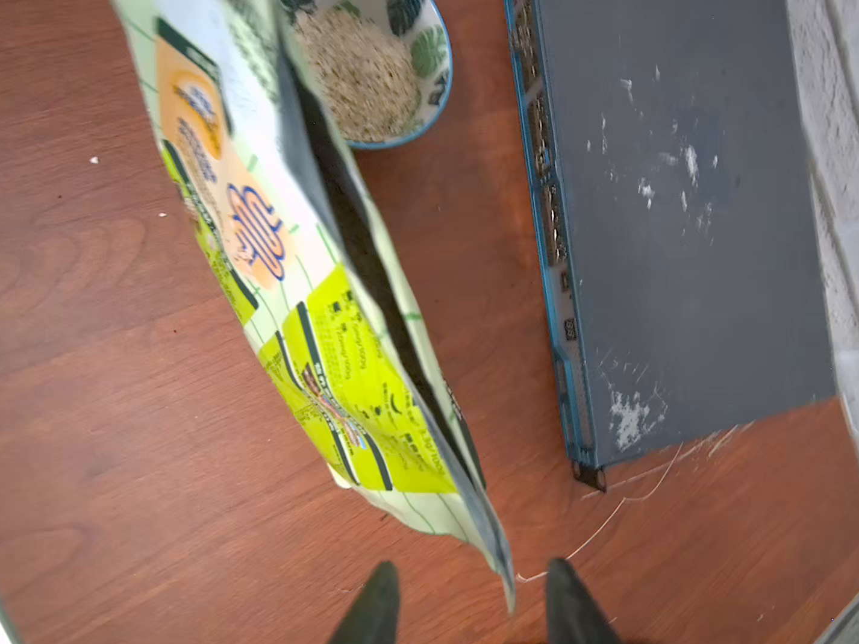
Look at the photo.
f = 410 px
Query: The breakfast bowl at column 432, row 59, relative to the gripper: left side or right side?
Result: left
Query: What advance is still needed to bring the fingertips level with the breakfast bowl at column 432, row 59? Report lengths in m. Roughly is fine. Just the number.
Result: 0.26
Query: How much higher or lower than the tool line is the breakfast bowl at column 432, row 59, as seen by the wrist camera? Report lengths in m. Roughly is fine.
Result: up by 0.13
